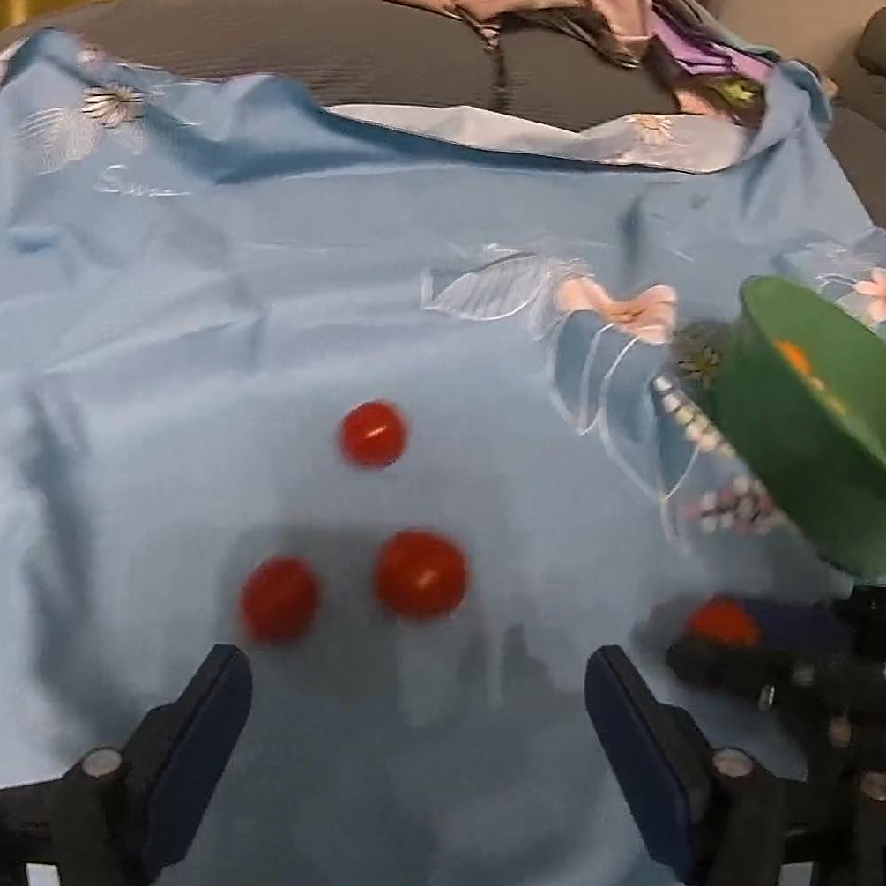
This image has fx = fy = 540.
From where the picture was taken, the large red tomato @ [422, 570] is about 17 centimetres away.
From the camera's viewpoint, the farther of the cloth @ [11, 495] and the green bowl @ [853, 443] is the green bowl.
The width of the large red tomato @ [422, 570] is 3 centimetres.
